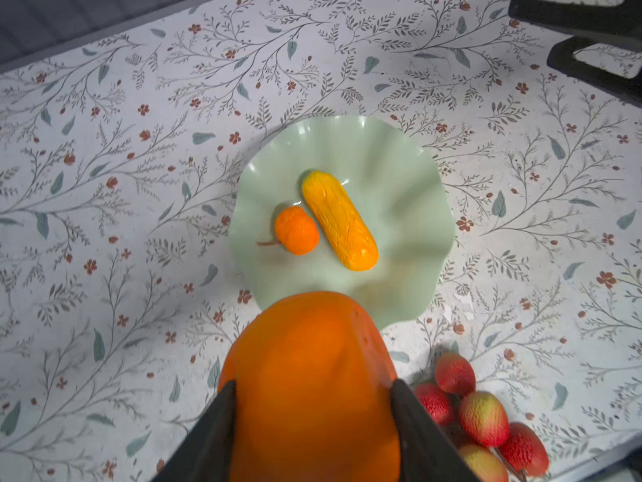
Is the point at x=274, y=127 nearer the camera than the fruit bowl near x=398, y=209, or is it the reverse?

The fruit bowl near x=398, y=209, I think.

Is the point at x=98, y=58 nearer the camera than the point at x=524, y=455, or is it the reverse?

The point at x=524, y=455, I think.

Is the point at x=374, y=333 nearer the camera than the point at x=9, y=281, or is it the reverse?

The point at x=374, y=333, I think.

